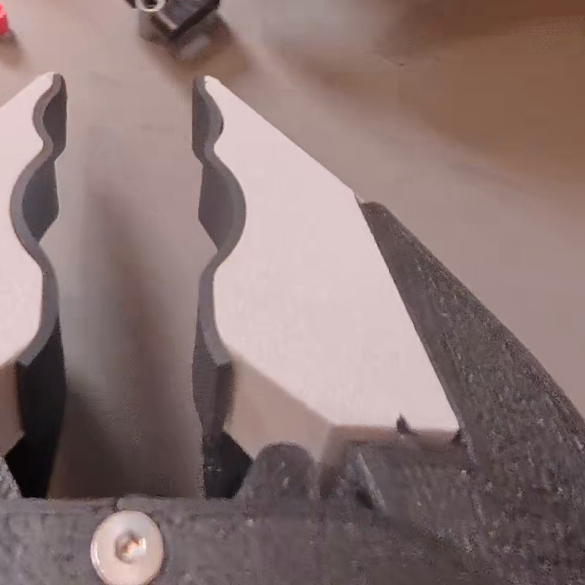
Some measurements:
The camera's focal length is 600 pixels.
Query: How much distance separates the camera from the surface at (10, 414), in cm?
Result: Approximately 7.0 centimetres.
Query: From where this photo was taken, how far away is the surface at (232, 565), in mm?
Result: Approximately 57 millimetres.
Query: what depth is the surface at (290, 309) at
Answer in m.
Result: Approximately 0.082 metres.
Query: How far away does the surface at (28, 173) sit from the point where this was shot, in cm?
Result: Approximately 9.0 centimetres.
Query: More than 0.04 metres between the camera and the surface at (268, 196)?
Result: Yes.
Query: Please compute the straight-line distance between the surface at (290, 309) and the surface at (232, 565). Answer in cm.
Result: Approximately 3.3 centimetres.
